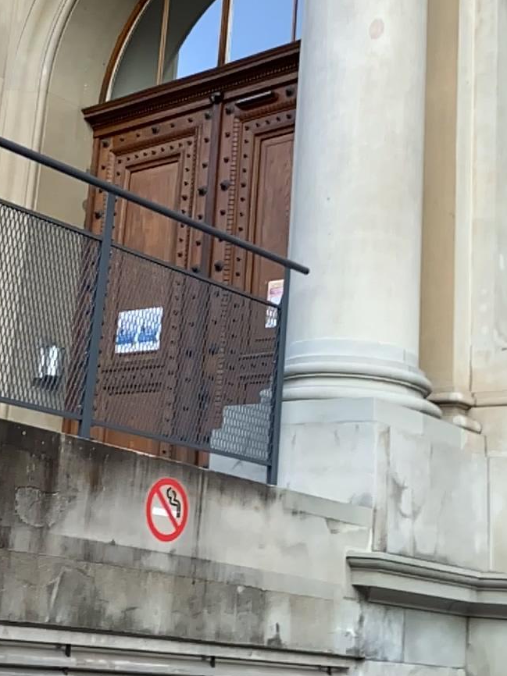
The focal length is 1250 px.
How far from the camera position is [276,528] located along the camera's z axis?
14.6ft

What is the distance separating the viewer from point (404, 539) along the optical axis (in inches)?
203

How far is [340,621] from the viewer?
186 inches

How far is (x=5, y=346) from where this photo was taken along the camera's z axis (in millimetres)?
4162

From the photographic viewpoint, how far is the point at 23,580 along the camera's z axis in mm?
3585
